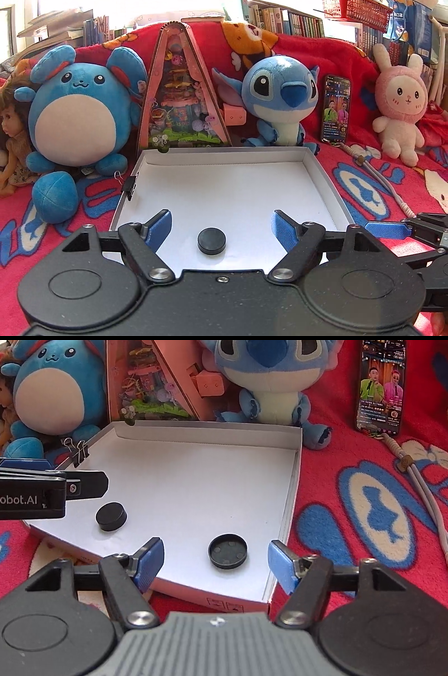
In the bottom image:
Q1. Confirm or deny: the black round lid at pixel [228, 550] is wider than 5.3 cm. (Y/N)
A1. N.

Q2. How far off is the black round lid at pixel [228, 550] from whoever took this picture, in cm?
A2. Roughly 22.2 cm.

